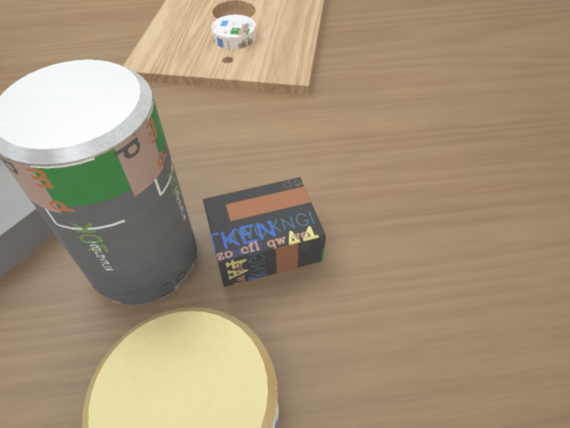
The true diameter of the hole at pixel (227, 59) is 10 mm.
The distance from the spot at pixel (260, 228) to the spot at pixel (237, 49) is 225 mm.
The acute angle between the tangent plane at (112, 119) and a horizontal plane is 0 deg.
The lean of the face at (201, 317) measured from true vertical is 90 deg.
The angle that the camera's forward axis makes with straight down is 38 deg.
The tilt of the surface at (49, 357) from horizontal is 0 deg.
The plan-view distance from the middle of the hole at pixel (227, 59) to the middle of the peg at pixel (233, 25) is 39 mm.
